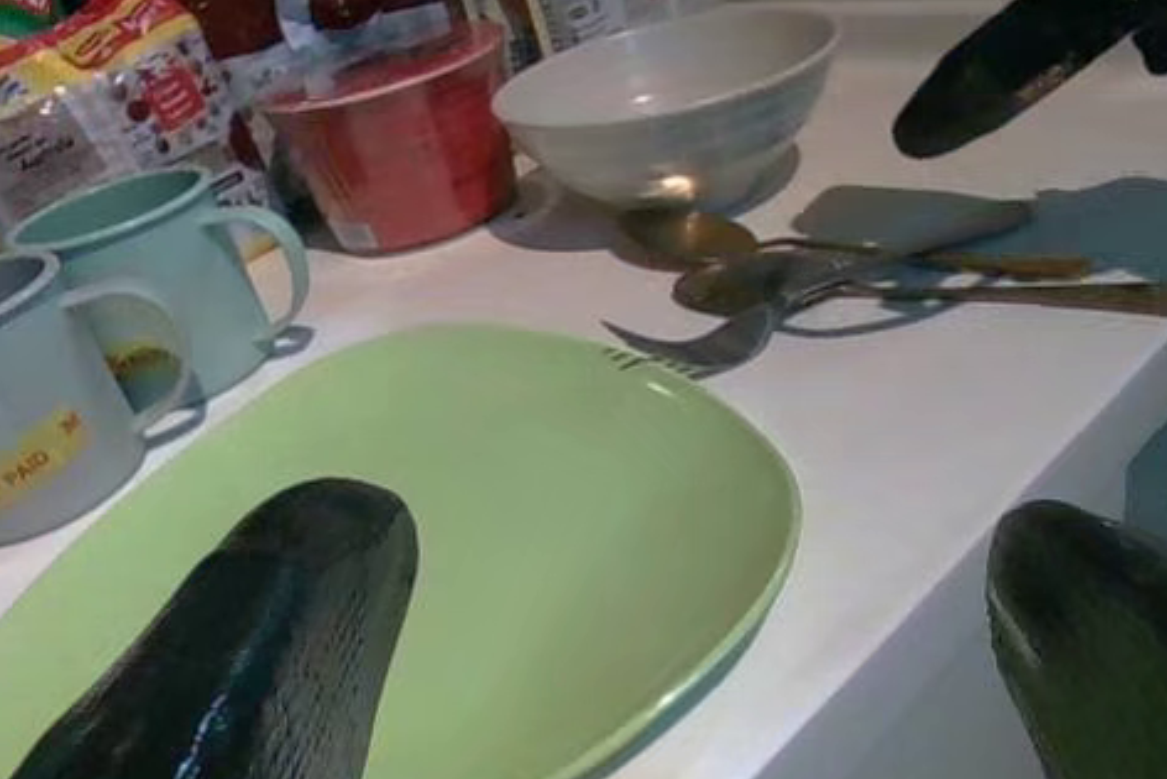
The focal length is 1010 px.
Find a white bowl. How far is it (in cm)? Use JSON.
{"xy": [686, 122], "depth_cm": 39.1}
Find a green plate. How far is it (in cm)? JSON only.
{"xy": [609, 518], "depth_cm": 28.9}
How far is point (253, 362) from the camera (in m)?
0.420
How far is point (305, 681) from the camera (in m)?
0.074
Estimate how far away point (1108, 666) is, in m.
0.079
